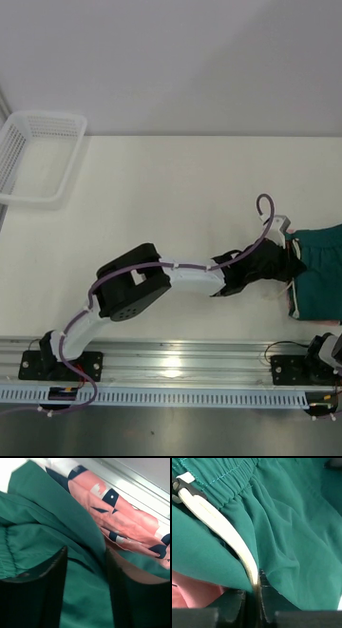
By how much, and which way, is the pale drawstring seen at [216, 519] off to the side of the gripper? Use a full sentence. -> Measured sideways from the fingers, the position of the pale drawstring seen at [216, 519] is 18 mm to the left.
